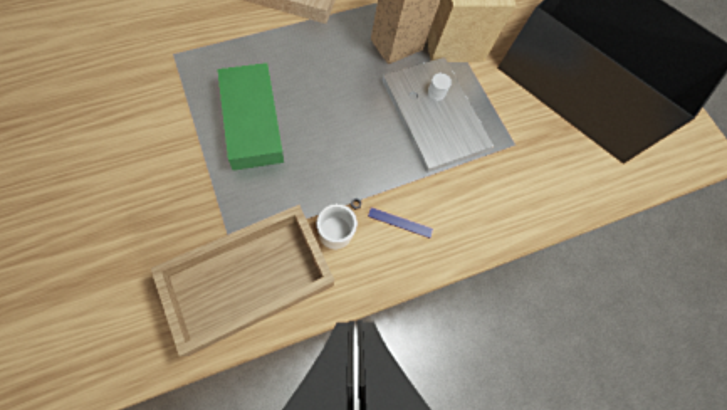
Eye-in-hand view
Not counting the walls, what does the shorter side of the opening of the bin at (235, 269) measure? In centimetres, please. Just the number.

5.9

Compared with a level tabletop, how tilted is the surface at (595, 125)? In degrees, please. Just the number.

90

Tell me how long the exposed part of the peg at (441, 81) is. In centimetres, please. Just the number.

2.1

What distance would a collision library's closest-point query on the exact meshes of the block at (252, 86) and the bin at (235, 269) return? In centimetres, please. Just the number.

5.5

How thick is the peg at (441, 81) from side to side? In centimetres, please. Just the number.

1.9

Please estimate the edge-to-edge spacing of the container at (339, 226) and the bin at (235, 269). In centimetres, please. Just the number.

0.6

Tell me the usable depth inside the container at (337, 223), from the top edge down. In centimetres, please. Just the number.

2.8

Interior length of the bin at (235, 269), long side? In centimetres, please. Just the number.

11.5

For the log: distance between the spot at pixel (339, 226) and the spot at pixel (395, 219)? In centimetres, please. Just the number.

5.2

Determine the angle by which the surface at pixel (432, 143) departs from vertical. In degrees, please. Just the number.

90

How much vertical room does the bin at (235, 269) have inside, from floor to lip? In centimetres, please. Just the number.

2.2

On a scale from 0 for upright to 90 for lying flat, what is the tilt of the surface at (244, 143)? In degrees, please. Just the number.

90

